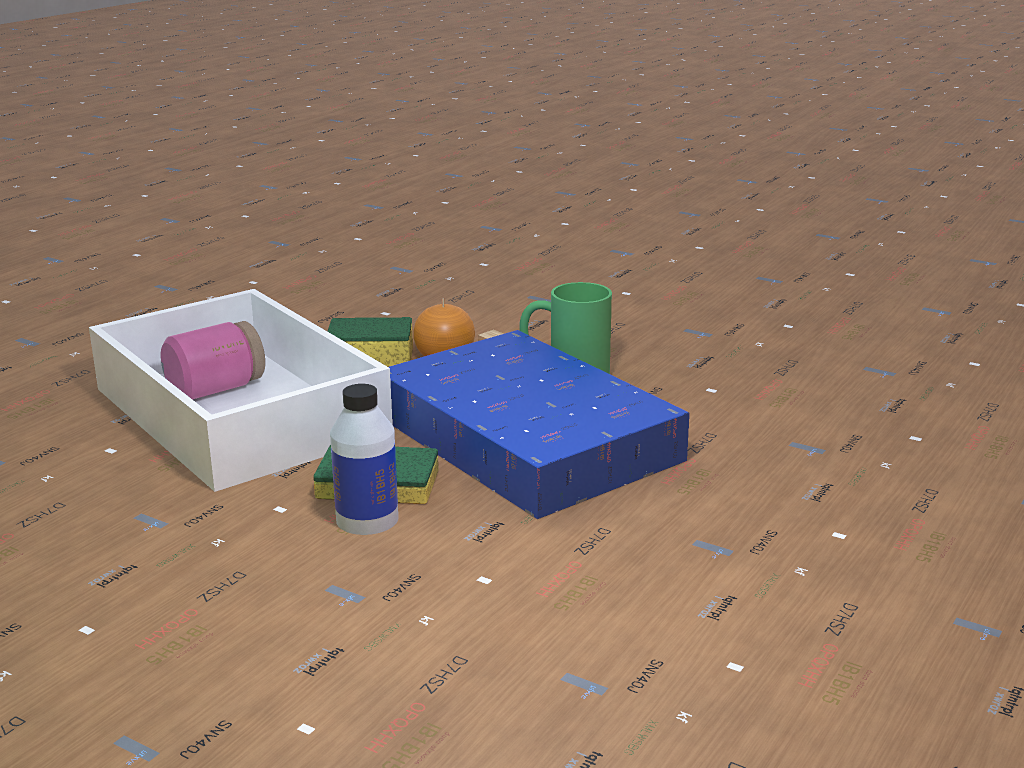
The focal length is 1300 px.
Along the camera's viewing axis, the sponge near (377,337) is 1.5 m out.
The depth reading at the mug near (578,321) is 1.4 m.
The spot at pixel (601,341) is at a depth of 1.4 m.
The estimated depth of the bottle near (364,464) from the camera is 1.1 m.
